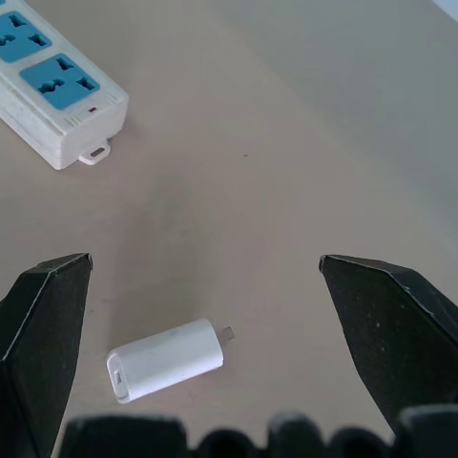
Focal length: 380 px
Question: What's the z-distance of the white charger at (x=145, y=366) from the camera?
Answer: 6.3 in

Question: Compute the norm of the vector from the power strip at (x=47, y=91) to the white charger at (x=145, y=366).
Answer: 5.4 in

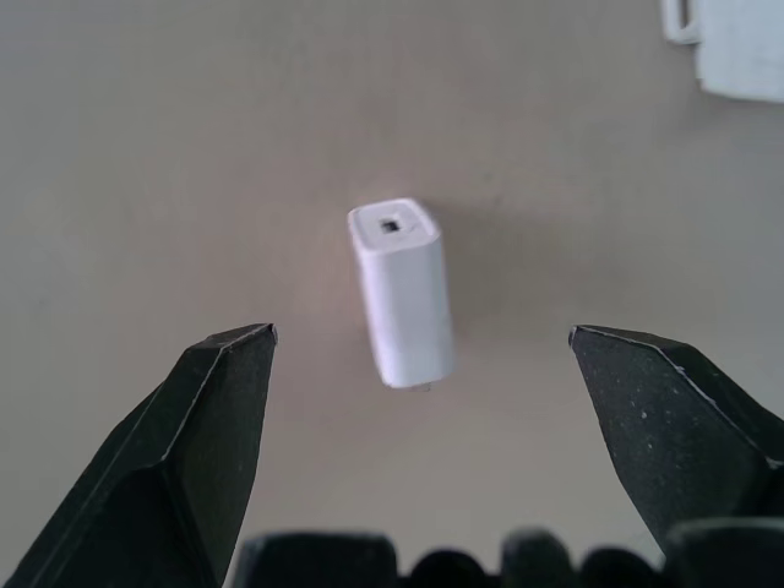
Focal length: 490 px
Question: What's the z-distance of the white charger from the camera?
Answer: 4.7 in

